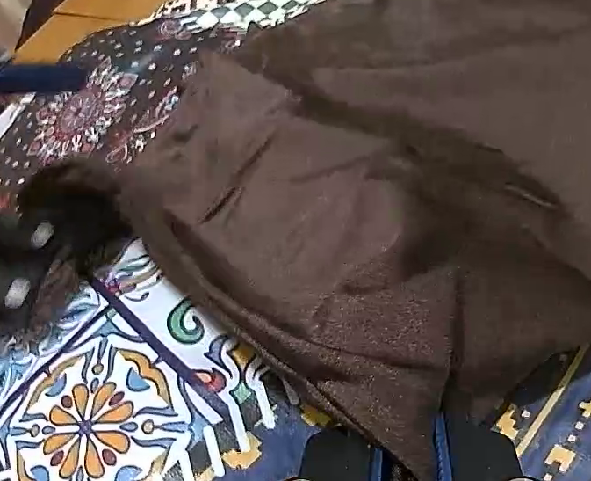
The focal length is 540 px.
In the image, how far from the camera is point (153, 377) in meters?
0.158

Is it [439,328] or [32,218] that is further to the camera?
[32,218]

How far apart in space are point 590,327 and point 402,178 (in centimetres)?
7.5

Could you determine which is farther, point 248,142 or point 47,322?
point 248,142

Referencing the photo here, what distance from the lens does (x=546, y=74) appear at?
187mm

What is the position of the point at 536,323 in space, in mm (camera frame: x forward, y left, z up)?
(139, -66, -23)

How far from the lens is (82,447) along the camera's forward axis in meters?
0.146

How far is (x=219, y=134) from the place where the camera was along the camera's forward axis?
8.65 inches

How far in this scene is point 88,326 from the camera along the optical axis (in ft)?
0.582

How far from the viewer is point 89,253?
0.658 ft

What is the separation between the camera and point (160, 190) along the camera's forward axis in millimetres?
207

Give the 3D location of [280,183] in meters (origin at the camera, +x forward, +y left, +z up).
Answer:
(0.186, 0.005, 0.019)

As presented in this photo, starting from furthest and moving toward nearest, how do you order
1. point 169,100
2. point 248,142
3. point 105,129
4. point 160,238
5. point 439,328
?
point 105,129, point 169,100, point 248,142, point 160,238, point 439,328

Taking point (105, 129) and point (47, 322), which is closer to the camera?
point (47, 322)

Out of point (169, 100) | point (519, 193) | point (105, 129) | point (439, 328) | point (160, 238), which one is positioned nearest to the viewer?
point (439, 328)

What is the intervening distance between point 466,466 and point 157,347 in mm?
108

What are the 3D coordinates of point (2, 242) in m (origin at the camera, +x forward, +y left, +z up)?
(0.175, 0.107, 0.000)

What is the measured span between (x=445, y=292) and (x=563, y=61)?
0.117 metres

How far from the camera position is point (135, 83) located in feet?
1.344

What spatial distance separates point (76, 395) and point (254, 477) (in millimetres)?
65

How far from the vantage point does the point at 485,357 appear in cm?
13.4

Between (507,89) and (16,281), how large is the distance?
0.632ft
